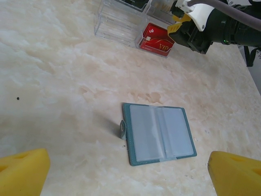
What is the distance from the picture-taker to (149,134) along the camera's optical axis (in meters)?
0.278

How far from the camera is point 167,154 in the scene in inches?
10.98

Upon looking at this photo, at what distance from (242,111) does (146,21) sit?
43.0 centimetres

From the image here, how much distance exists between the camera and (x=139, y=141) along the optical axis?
0.854ft

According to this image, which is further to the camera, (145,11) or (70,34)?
(145,11)

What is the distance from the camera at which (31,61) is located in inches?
9.24

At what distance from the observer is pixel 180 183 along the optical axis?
0.279 m

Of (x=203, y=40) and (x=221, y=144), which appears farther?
(x=221, y=144)

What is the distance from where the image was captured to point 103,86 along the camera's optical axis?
281 mm

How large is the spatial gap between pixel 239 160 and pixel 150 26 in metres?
0.327

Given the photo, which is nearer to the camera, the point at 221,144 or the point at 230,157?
the point at 230,157

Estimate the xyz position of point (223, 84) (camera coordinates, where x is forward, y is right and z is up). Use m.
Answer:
(0.521, 0.312, 0.047)

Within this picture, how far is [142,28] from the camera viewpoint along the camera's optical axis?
359 mm

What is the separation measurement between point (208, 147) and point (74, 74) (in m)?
0.321

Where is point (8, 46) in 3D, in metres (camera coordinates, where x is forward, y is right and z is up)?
(0.226, -0.171, 0.076)

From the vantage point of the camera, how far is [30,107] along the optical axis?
20.9 cm

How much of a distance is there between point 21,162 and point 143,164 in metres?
0.208

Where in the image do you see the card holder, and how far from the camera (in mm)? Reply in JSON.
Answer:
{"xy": [159, 132], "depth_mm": 290}
